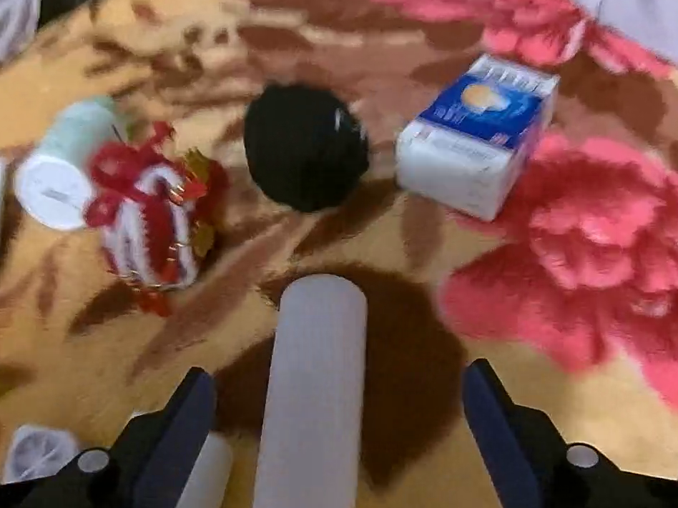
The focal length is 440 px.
What gripper opening do I need for the black ball located at (307, 149)? ~0.054 m
What's the depth to the tissue pack located at (478, 138)? ~0.183 m
Where along the depth axis is the frosted white tube located at (314, 431), counting from the camera? ~0.122 m
